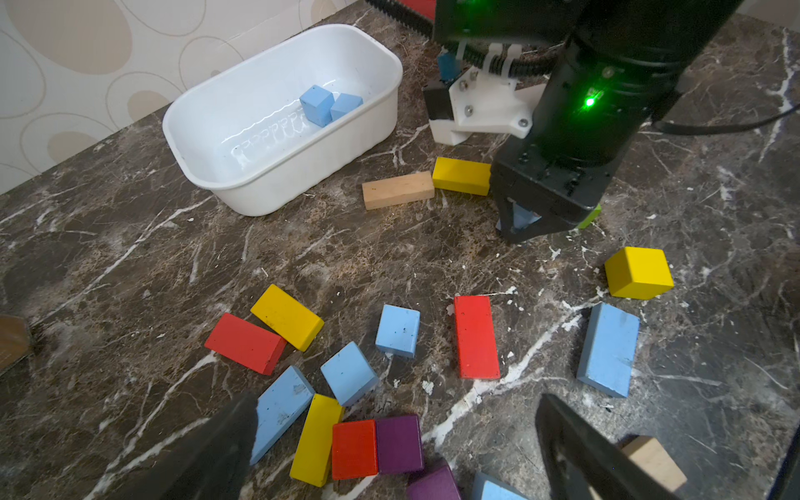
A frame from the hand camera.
If the items were numbered upward starting from the bottom of the picture, which of the bar at (278, 407) or the cube at (397, 331) gets the smaller number?
=> the bar
Which direction, right or left, do you sweep the bar at (278, 407) to get it farther from the gripper, as the camera sees it?
=> left
After a pan to centre the bar at (278, 407) that goes twice as far as needed, on which side of centre does the bar at (278, 407) end up, left or right?
=> right
